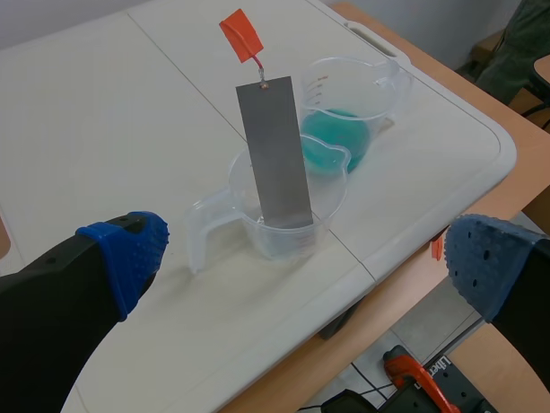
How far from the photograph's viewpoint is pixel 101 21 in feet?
1.736

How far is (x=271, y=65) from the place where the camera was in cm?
48.9

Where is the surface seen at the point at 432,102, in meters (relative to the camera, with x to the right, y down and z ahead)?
(0.204, -0.134, 0.458)

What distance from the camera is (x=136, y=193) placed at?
36.4cm

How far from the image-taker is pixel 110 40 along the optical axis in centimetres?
50.4

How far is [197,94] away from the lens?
0.451 m

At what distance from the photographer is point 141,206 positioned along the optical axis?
355mm

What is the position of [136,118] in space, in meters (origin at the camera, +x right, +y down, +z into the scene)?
(-0.166, -0.106, 0.425)

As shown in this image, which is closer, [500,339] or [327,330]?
[327,330]

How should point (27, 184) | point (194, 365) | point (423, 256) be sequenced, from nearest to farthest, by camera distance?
1. point (194, 365)
2. point (27, 184)
3. point (423, 256)

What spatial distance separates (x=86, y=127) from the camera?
1.347 ft

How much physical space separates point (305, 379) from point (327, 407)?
0.205 ft

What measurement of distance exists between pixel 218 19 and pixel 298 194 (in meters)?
0.377

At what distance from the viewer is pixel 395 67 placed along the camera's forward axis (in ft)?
1.242

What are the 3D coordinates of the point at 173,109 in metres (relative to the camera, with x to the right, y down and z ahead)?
(-0.124, -0.118, 0.434)

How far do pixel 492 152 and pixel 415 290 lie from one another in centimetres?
24.4

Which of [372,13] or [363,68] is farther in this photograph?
[372,13]

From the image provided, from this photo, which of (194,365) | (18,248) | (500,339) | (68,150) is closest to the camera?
(194,365)

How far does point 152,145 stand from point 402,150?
286 millimetres

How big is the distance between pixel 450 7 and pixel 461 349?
145.2 centimetres

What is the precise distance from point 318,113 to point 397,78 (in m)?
0.095

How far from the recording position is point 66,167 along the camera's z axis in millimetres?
377

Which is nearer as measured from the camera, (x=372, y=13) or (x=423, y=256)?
(x=423, y=256)
